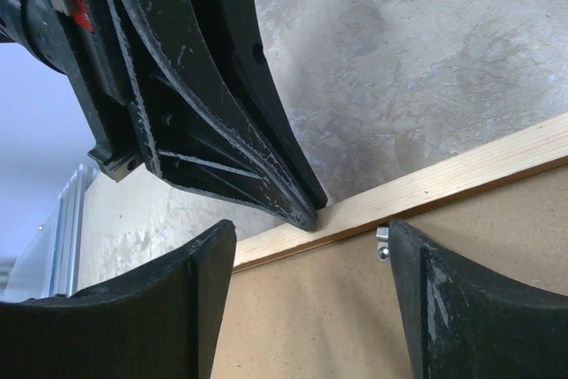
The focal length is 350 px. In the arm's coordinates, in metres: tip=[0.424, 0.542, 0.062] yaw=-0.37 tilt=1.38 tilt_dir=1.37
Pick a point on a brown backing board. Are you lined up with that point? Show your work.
Brown backing board: pixel (554, 229)
Where the gripper would land if lowered vertically: (350, 241)
Gap right in the image ≈ 0.083 m
Gap up in the image ≈ -0.011 m, ignoring height (the point only appears above the landing spot because of the viewpoint)
Image right, in the arm's axes = (cos(yaw), sin(yaw)) = (cos(-0.37), sin(-0.37)) = (0.932, -0.362)
Image up, in the arm's axes = (-sin(yaw), cos(yaw)) = (0.362, 0.932)
Move = gap right · image right + gap up · image up = 0.083 · (0.932, -0.362) + (-0.011) · (0.362, 0.932) = (0.073, -0.040) m
New position = tip + move = (0.424, 0.542) + (0.073, -0.040) = (0.497, 0.502) m
Distance to move = √(0.073² + (-0.040)²) = 0.083 m
Lined up (within 0.02 m)? 0.083 ≥ 0.02, so no
